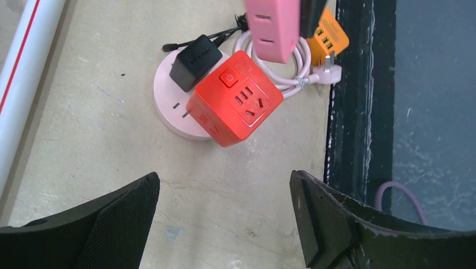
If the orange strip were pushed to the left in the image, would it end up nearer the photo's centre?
yes
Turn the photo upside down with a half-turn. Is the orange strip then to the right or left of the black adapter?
left
